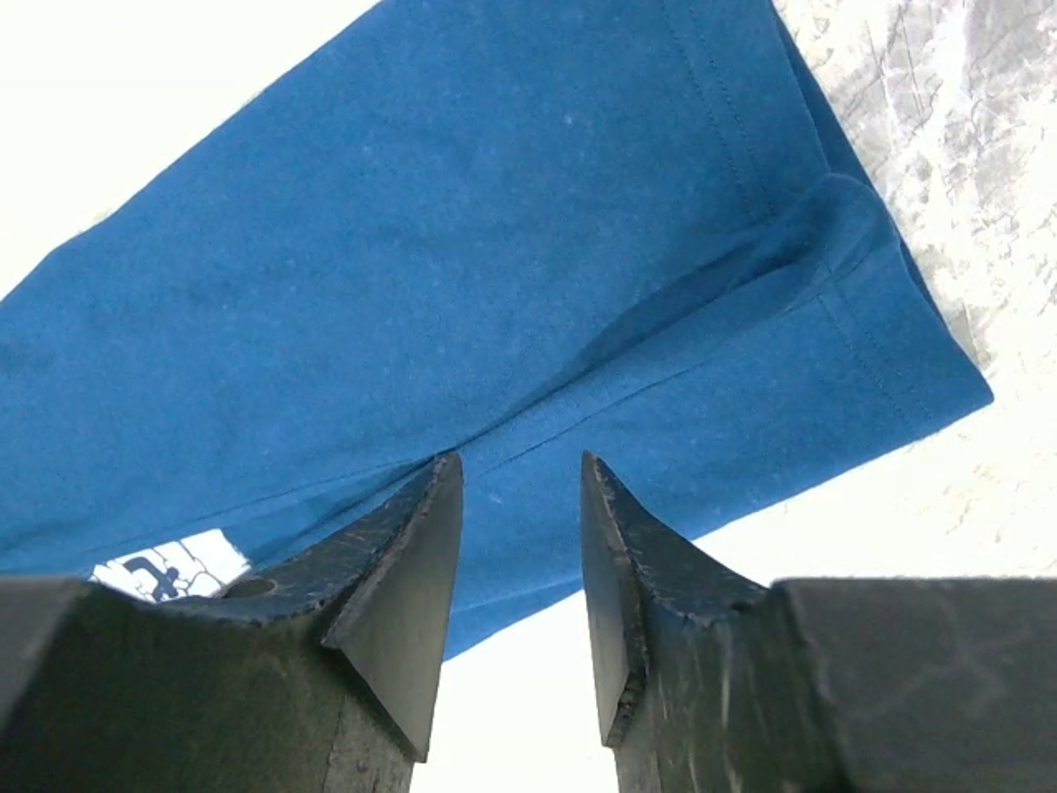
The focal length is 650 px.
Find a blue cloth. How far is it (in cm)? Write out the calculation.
Pixel: (519, 235)
Edges: (302, 64), (551, 602)
Apparent span = √((551 − 302)² + (602 − 64)²) = 593 px
Physical span ≈ 20.7 cm
Depth = focal length × physical span / apparent span = 650 × 20.7 / 593 = 22.7 cm
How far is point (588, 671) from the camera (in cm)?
27.2
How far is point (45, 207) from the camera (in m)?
0.233
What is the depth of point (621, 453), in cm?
22.8
